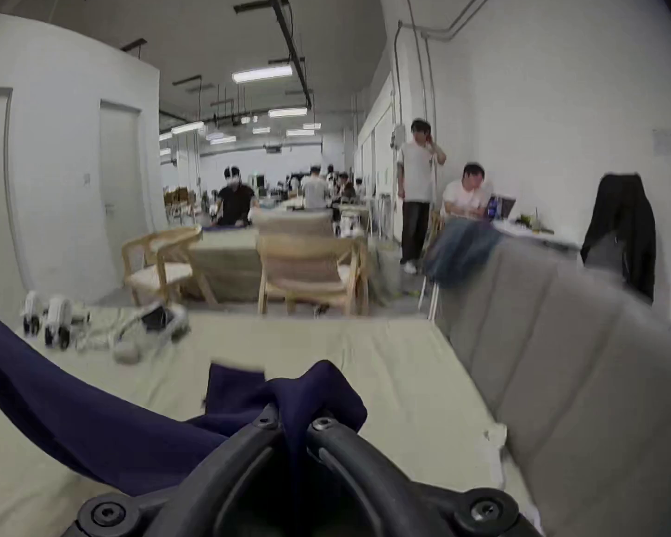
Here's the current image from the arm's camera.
[request] Please tell me the depth of the spot at (x=276, y=99) as seen from the camera.
[reply] 6.92 metres.
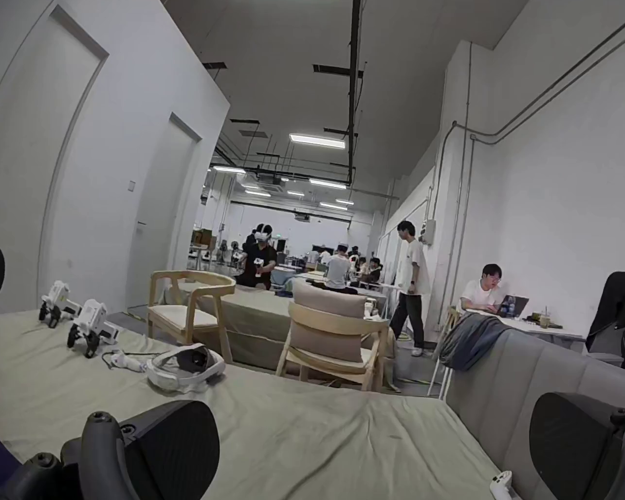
[request] Please tell me the depth of the spot at (x=452, y=32) as seen from the camera.
[reply] 3.49 metres.
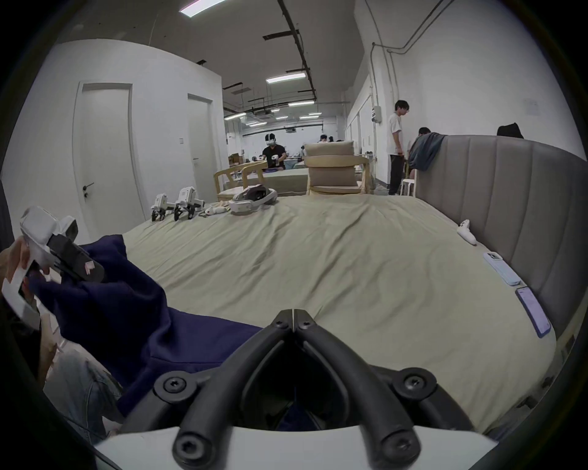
[request] Please tell me the depth of the spot at (x=311, y=221) as seen from the camera.
[reply] 0.66 metres.
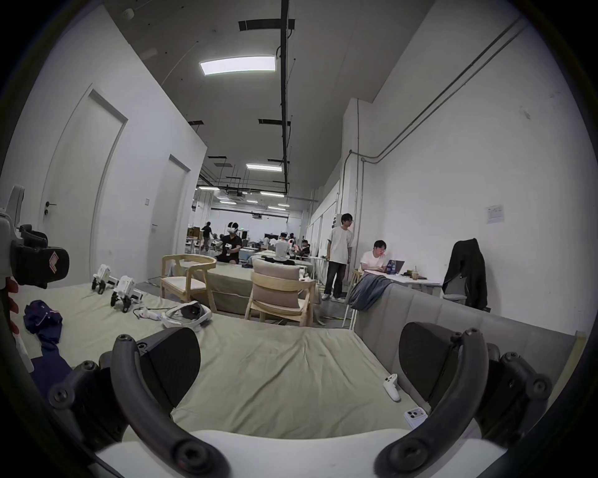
[request] Please tell me the depth of the spot at (x=346, y=101) as seen from the camera.
[reply] 4.09 metres.
